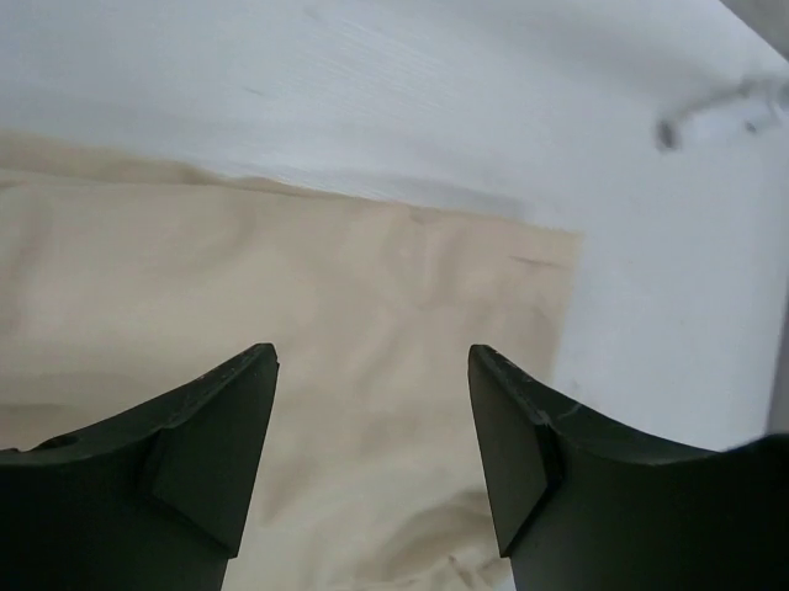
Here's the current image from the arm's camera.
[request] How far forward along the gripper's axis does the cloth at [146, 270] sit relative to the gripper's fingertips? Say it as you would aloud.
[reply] Ten centimetres.
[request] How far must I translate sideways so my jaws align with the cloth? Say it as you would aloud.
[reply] Left thirteen centimetres.
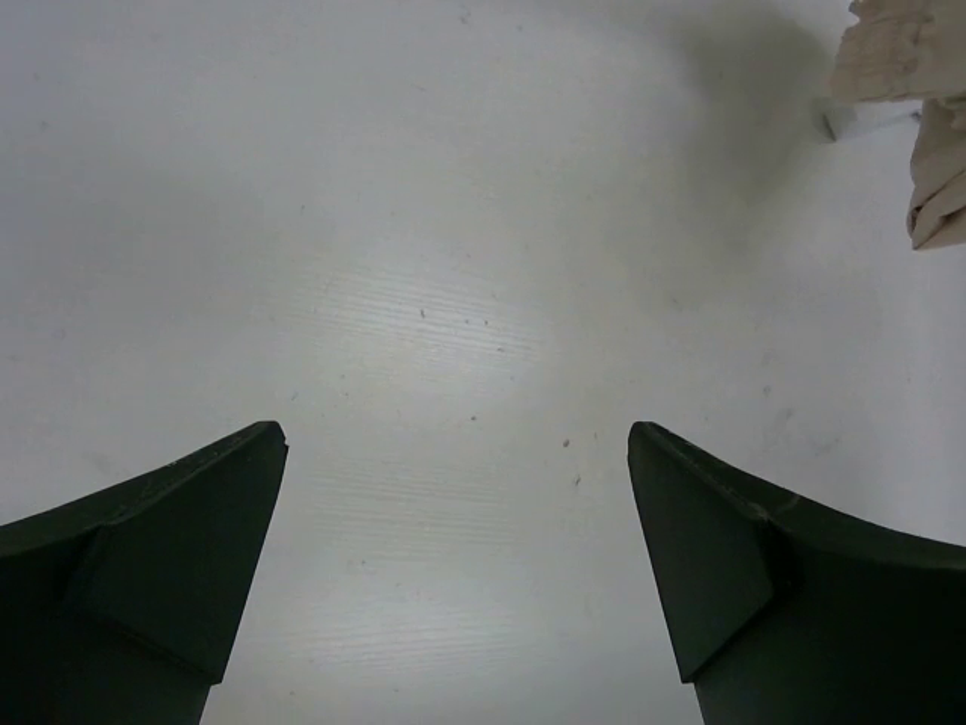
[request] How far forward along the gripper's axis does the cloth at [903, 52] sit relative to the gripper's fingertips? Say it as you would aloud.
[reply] Thirty-three centimetres.
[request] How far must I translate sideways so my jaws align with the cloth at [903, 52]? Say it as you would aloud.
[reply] Right twenty-nine centimetres.
